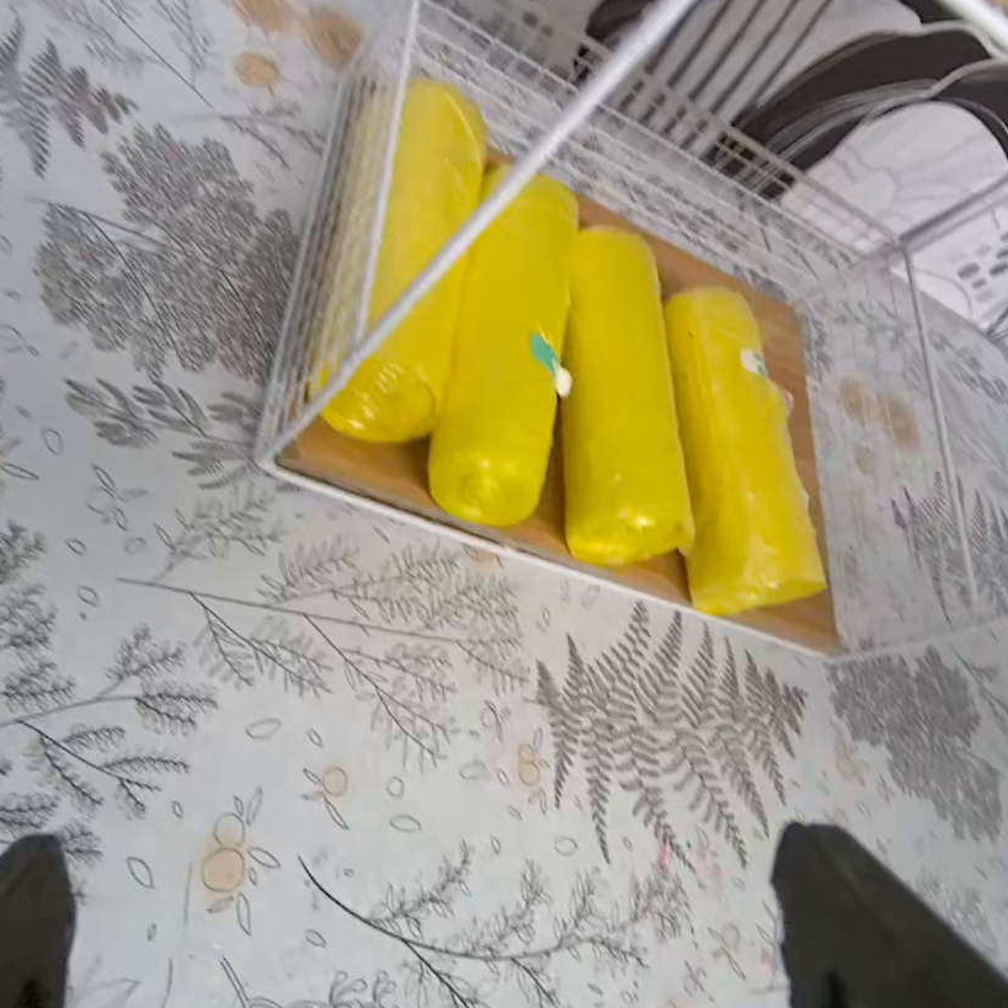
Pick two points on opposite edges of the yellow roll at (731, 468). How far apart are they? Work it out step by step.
Actual span ≈ 13.4 cm
Endpoints: (692, 289), (762, 606)
Span in the image = √((762 − 692)² + (606 − 289)²) = 325 px
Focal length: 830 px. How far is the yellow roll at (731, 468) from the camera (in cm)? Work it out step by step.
Depth = focal length × actual span ÷ span in the image = 830 × 13.4 ÷ 325 = 34.2 cm
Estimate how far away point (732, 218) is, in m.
0.524
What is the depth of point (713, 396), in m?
0.367
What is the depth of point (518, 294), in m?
0.322
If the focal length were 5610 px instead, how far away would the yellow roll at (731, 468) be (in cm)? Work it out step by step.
Depth = focal length × actual span ÷ span in the image = 5610 × 13.4 ÷ 325 = 231.3 cm
